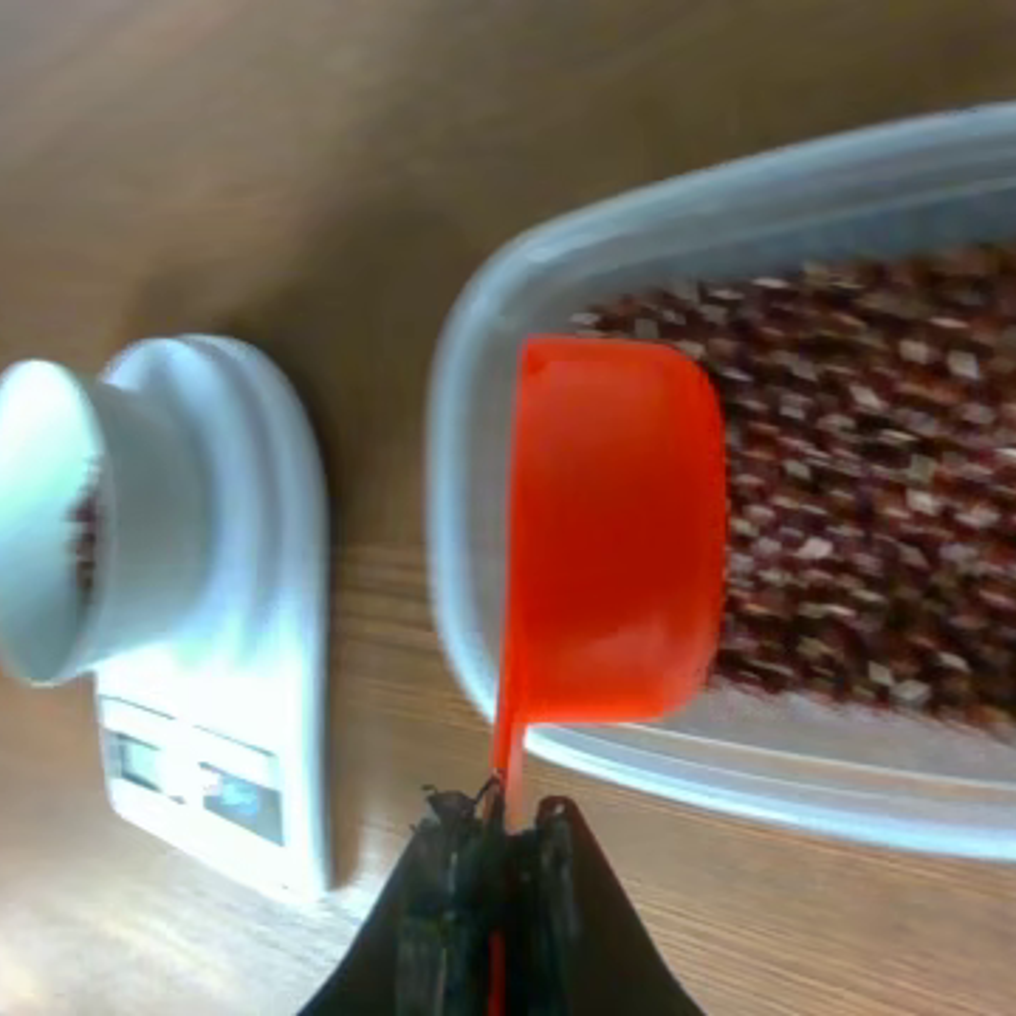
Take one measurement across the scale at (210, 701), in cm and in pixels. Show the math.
True size ≈ 22.2 cm
Opposite edges: (209, 337), (213, 864)
Apparent size = √((213 - 209)² + (864 - 337)²) = 527 px
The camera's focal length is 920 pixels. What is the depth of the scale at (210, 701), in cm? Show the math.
Distance = focal length × true size / apparent size = 920 × 22.2 / 527 = 38.8 cm
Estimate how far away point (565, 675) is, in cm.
11.2
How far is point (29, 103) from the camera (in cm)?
55.3
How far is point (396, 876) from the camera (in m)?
0.074
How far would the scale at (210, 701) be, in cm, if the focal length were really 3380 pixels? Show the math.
Distance = focal length × true size / apparent size = 3380 × 22.2 / 527 = 142.4 cm
